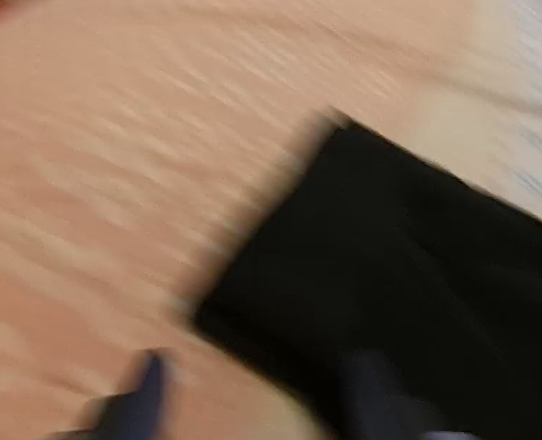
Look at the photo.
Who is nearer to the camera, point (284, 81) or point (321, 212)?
point (321, 212)

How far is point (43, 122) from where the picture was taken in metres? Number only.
0.195

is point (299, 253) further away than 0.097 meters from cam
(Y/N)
Y.

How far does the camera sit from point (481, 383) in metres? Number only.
0.138

